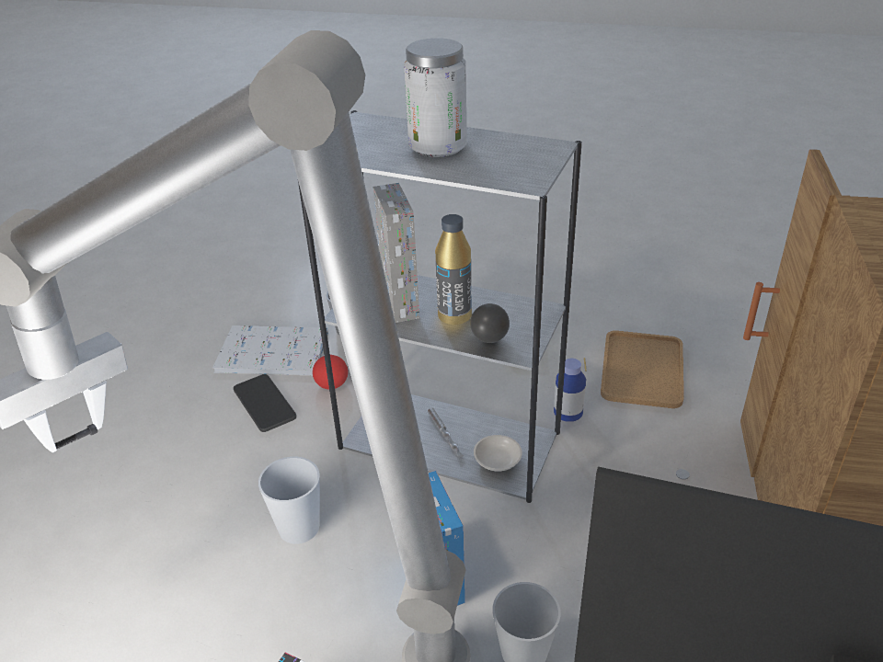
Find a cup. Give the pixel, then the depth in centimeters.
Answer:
(525, 621), 111.5 centimeters

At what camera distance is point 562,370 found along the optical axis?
134.4 cm

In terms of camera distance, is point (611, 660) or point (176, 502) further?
point (176, 502)

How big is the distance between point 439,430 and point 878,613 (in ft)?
2.65

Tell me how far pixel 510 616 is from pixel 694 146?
5.344 ft

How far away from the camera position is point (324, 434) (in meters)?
1.45

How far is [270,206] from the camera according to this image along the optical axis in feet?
6.95

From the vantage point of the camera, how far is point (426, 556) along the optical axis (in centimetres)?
91.8

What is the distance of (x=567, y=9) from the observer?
321.0 centimetres

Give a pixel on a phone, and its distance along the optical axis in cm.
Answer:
[264,403], 150.8 cm

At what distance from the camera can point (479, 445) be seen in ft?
4.56

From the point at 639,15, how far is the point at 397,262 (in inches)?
94.59

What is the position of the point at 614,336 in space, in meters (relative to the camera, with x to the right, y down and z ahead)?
(0.342, 0.010, 1.641)

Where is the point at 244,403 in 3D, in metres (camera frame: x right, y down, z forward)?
(-0.358, 0.131, 1.509)

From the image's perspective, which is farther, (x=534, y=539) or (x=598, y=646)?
(x=534, y=539)

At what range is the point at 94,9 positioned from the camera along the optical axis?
3.58m

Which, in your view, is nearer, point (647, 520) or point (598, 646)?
point (647, 520)

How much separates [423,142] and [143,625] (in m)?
0.77

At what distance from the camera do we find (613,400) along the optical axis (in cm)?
149.2
